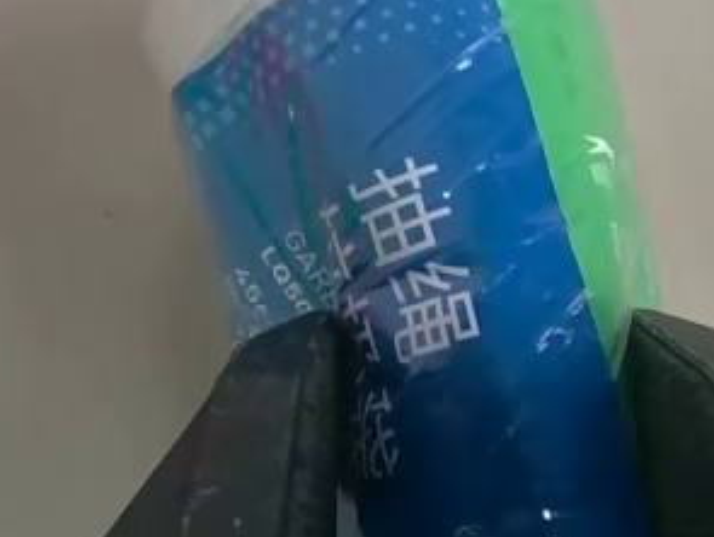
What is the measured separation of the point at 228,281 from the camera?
0.350 ft

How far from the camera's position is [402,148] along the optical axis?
9.2 centimetres

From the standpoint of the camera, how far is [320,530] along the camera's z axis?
7.7 cm

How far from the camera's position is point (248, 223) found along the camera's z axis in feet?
0.34

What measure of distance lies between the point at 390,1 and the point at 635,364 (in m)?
0.04

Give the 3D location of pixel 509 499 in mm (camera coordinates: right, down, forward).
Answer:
(14, 21, 84)

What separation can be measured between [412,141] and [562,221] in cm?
1.6

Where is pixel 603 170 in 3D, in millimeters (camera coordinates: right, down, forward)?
(25, -10, 96)

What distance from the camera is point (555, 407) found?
0.278 feet

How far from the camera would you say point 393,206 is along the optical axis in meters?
0.09

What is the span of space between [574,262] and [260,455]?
0.04 meters

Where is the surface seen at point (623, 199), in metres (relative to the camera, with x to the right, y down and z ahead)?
(0.028, -0.007, 0.098)

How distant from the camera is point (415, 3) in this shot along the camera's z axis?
9.5 centimetres

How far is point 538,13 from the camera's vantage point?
0.10 meters

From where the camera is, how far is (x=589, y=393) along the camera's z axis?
3.38 inches

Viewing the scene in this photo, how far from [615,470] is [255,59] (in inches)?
2.17
